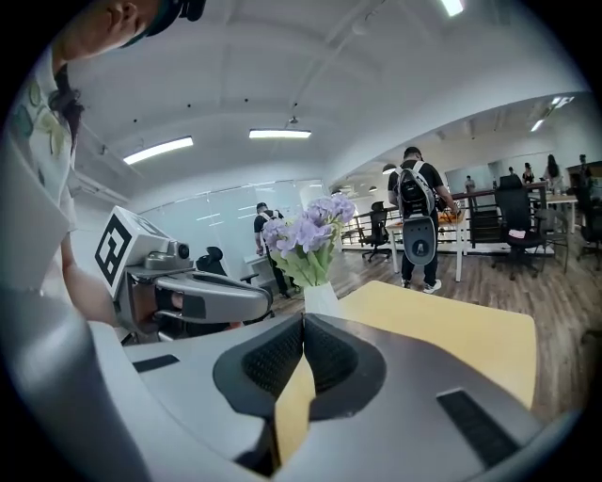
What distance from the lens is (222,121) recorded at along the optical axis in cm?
237.4

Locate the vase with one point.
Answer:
(320, 299)

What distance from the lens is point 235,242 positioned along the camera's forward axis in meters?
3.35

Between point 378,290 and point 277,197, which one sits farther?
point 277,197

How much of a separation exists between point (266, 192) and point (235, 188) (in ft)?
2.69

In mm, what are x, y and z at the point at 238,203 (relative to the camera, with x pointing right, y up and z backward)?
(-1640, 978, -3388)

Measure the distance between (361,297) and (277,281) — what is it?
88.18 inches

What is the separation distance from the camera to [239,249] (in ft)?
11.07

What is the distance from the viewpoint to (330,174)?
437.9 cm

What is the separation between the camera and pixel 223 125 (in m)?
2.48

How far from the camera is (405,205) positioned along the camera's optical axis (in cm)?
129.4

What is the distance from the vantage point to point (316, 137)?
3845 millimetres

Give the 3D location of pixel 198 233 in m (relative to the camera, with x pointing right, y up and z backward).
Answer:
(-2.507, 0.201, -3.001)

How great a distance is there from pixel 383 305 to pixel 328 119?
4.56 m

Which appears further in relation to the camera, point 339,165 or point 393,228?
point 339,165

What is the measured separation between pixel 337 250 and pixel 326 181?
238.3 centimetres

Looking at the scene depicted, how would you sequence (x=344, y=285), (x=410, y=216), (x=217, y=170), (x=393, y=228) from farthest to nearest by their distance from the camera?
(x=217, y=170), (x=344, y=285), (x=393, y=228), (x=410, y=216)

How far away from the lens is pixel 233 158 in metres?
3.30
